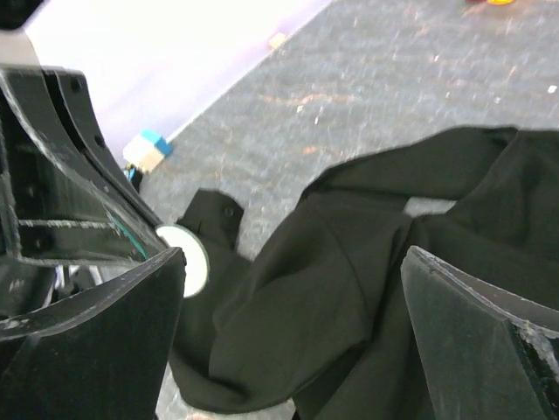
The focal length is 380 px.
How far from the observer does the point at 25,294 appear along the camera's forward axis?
0.404m

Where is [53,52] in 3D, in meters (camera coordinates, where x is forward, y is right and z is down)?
(0.601, -0.350, -0.245)

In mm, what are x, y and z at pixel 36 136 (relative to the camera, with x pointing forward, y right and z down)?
(186, -117, -35)

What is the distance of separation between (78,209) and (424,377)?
0.797 ft

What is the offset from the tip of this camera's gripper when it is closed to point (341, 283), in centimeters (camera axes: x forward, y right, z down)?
(11.8, 3.9, 3.5)

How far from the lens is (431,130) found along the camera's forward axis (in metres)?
0.443

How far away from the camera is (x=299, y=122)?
0.560 metres

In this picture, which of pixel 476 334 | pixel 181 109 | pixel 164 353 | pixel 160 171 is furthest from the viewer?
pixel 181 109

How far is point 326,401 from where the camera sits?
0.853 feet

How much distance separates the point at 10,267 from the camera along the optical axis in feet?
1.331

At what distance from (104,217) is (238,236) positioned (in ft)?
0.918

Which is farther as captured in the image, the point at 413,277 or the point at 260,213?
the point at 260,213

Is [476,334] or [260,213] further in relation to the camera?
[260,213]

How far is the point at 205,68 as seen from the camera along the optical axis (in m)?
0.744

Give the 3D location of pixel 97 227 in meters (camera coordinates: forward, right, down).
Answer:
(0.207, -0.098, 0.009)

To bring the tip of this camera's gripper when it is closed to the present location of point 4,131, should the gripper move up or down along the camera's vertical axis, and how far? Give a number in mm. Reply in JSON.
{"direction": "up", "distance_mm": 55}

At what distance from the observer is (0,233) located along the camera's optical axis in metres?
0.207

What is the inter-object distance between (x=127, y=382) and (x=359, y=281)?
0.191 metres

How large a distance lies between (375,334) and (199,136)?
0.496 meters

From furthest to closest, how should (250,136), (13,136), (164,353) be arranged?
(250,136) → (13,136) → (164,353)

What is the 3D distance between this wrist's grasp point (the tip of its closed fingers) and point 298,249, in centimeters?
16.6

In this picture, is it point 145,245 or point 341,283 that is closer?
point 145,245

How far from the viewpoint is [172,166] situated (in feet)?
2.087

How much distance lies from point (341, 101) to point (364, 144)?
0.101 metres

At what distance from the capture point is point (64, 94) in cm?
20.5

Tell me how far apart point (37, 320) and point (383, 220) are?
0.249 metres

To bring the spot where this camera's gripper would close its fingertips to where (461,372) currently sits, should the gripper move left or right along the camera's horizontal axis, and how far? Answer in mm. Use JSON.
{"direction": "right", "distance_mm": 41}
